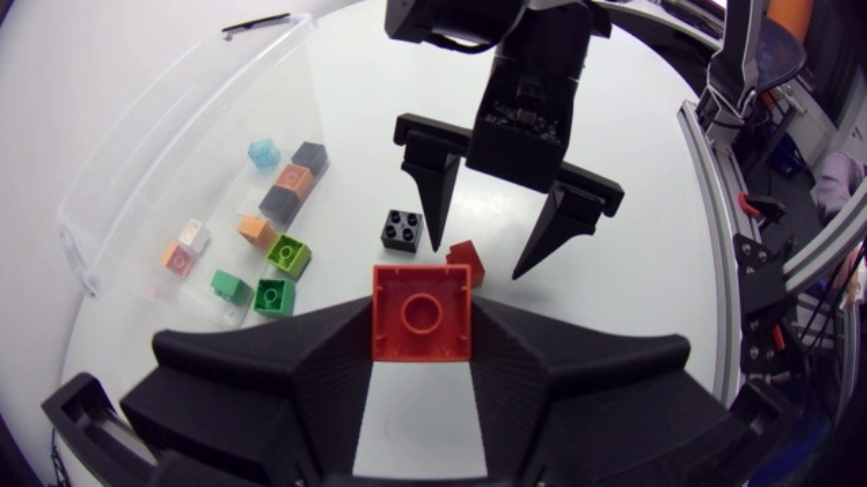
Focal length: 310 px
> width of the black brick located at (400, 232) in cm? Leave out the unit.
3.1
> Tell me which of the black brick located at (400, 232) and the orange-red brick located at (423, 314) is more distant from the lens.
black brick
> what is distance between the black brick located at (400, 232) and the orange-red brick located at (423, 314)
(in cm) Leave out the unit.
17.9
